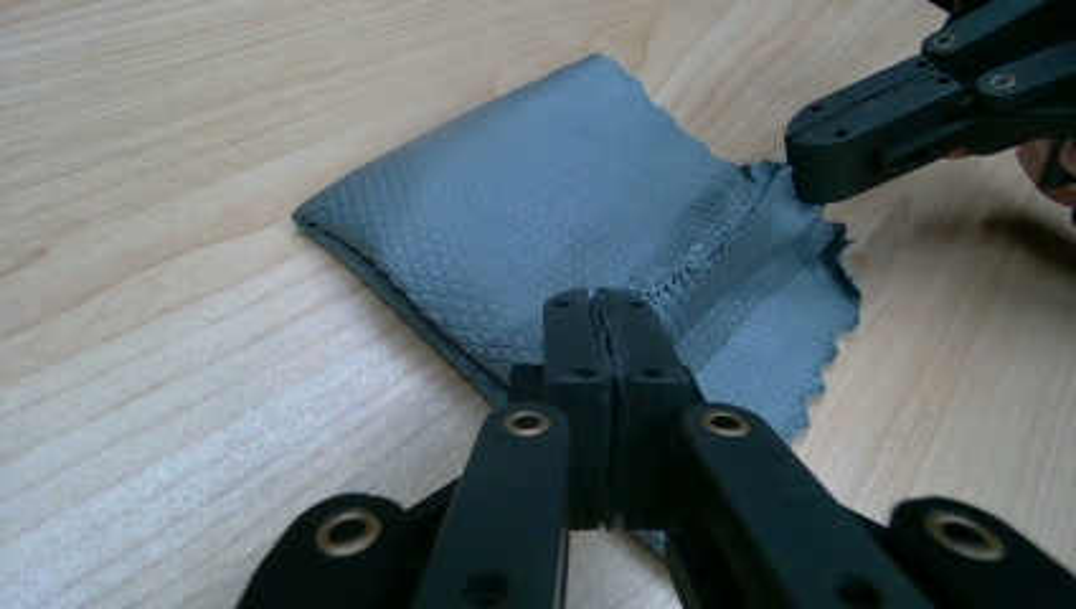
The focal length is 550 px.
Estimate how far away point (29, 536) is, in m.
0.09
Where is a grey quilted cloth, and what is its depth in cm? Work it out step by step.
Pixel: (559, 194)
Opposite edges: (409, 144), (816, 392)
Size in pixels = √((816 - 409)² + (392 - 144)²) = 477 px
True size ≈ 12.2 cm
Depth = focal length × true size / size in pixels = 550 × 12.2 / 477 = 14.1 cm
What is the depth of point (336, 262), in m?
0.13
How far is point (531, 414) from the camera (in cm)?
7.4
